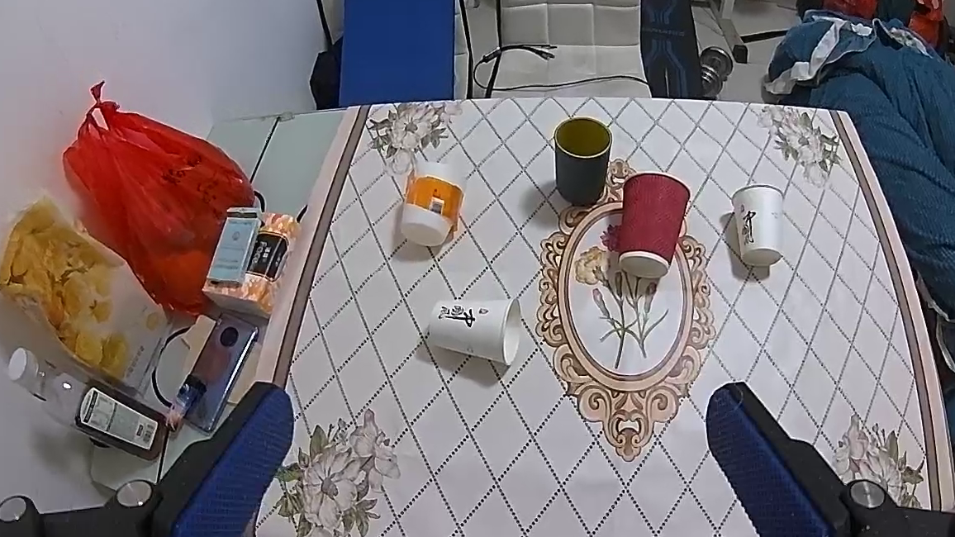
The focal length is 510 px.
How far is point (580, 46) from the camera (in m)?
1.342
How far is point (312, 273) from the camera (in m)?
0.644
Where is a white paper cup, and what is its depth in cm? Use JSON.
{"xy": [756, 224], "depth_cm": 56.2}
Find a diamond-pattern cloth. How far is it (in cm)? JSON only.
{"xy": [577, 487], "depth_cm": 47.0}
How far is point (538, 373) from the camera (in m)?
0.545
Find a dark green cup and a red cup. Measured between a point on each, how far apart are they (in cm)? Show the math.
Dark green cup: pixel (582, 160), depth ~ 58.4 cm
Red cup: pixel (651, 224), depth ~ 56.4 cm
Difference across the image ~ 10.7 cm
Depth difference = 58.4 - 56.4 = 2.0 cm
Total distance = sqrt(difference across the image**2 + depth difference**2) = sqrt(10.7**2 + 2.0**2) = 10.9 cm
